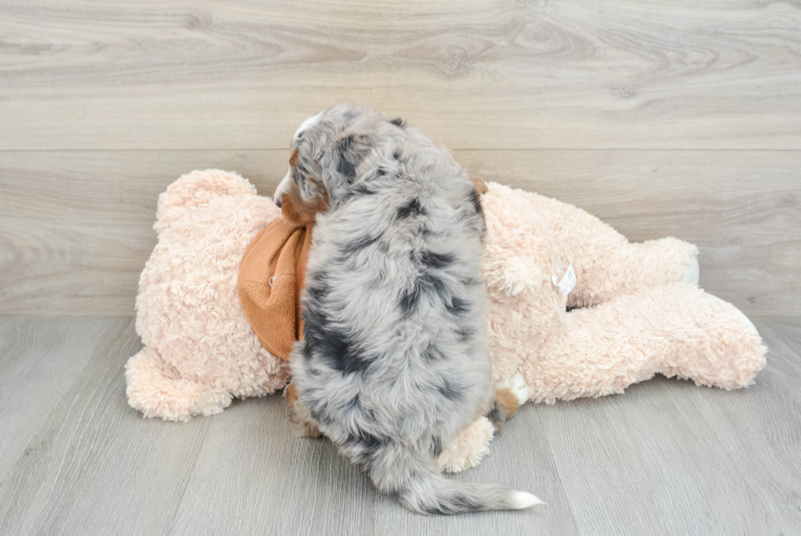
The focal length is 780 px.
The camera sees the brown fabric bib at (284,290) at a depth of 65 centimetres.
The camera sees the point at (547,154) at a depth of 78 centimetres.
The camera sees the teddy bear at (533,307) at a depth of 68 centimetres.
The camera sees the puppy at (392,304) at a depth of 57 centimetres.
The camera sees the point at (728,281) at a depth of 84 centimetres.
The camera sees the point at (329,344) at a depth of 58 centimetres.
